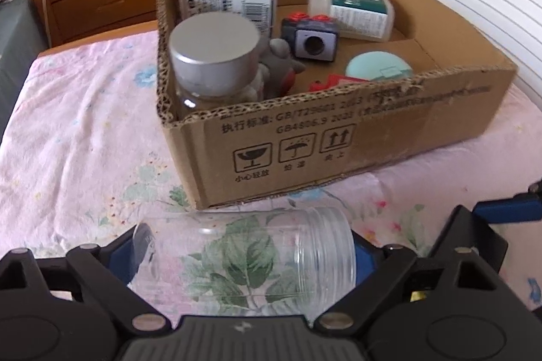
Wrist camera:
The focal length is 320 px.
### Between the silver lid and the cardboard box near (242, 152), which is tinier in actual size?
The silver lid

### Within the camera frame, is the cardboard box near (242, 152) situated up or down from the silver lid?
Down

